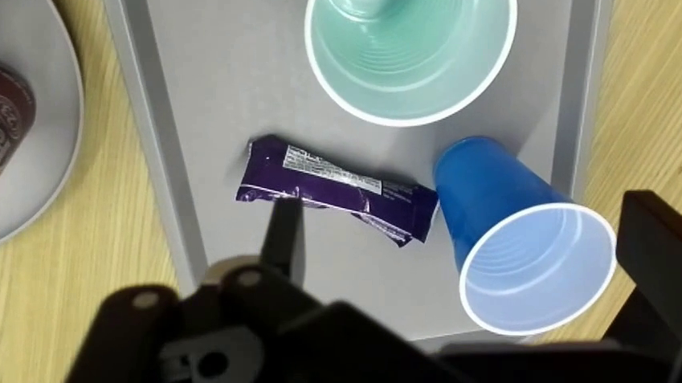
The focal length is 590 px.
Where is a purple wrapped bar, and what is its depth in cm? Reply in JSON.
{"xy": [334, 185], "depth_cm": 39.0}
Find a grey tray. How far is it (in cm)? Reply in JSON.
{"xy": [210, 46], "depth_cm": 36.3}
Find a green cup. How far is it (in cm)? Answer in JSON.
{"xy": [410, 22], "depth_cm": 34.7}
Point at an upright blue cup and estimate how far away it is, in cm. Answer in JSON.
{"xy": [495, 198], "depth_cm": 34.5}
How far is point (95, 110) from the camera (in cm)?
37.5
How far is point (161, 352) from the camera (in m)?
0.099
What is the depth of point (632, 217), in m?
0.151
